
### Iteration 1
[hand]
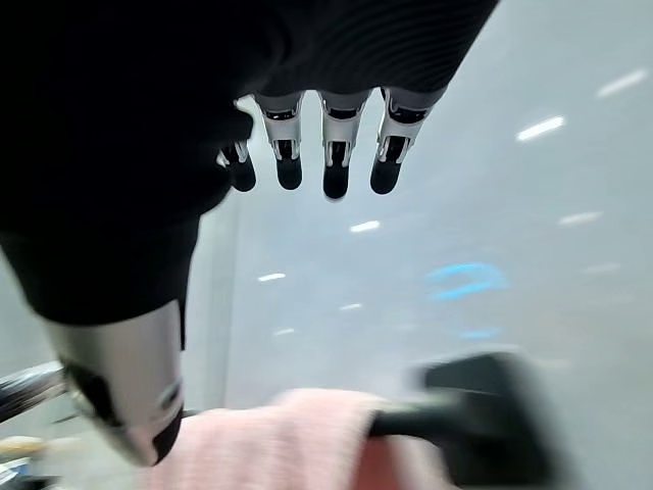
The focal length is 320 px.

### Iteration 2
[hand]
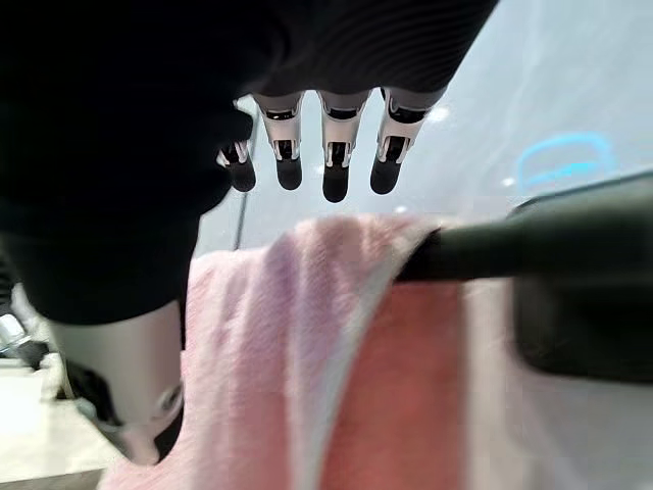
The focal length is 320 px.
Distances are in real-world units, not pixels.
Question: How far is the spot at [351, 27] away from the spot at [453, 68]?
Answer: 1.3 inches

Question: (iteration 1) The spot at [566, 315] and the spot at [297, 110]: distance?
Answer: 7.6 inches

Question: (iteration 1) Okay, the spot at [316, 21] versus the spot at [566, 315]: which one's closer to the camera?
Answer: The spot at [316, 21]

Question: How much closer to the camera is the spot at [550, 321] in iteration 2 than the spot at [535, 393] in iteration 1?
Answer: 2.6 inches

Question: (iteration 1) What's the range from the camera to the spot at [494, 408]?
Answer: 6.5 inches

